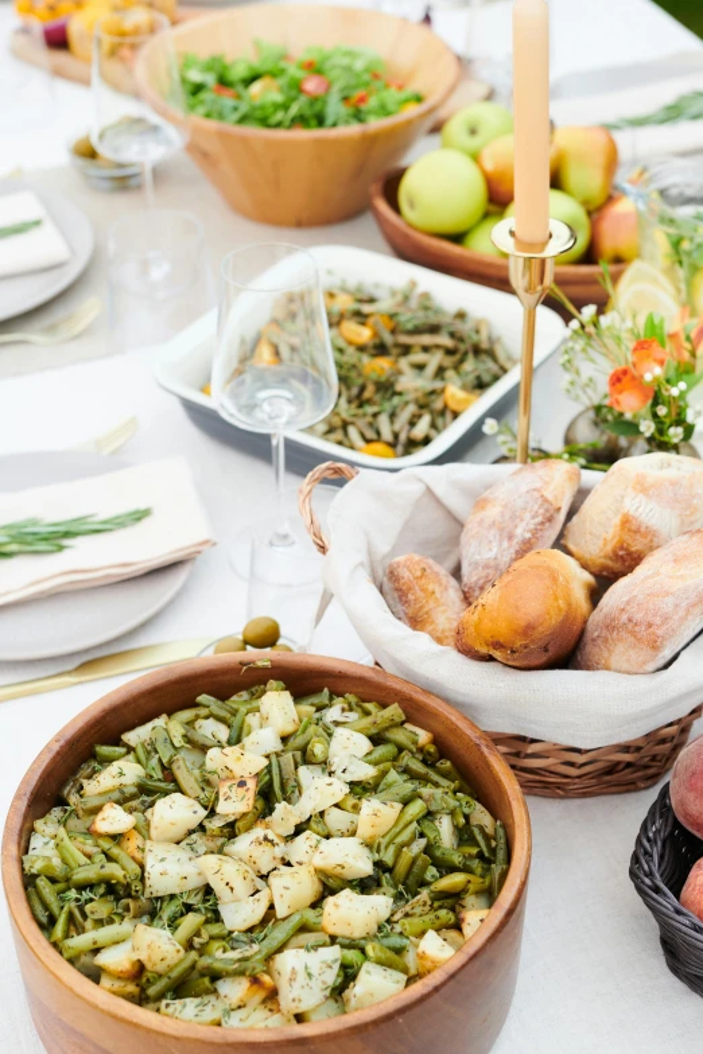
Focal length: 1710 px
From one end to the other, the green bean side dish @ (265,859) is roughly 25.8 cm.
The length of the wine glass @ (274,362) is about 22.3 cm.
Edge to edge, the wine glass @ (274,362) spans 7.9 cm.
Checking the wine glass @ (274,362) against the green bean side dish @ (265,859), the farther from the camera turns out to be the wine glass.
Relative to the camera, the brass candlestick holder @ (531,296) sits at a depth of 104.0 cm.
